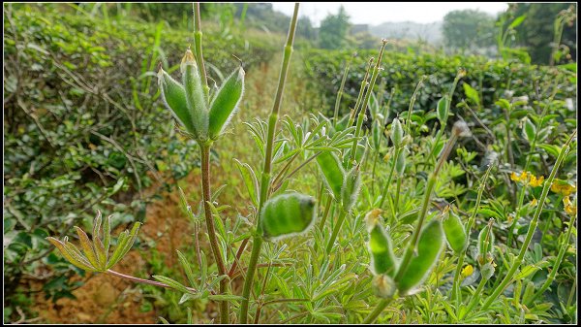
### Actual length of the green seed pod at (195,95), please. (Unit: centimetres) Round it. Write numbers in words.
Five centimetres.

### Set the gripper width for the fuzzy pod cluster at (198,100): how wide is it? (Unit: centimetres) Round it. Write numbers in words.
Five centimetres.

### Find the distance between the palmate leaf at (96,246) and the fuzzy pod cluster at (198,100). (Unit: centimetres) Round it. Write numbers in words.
Eleven centimetres.

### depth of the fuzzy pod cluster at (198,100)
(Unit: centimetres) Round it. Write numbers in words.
Twenty-seven centimetres.

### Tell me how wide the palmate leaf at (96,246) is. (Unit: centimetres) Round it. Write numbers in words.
Five centimetres.

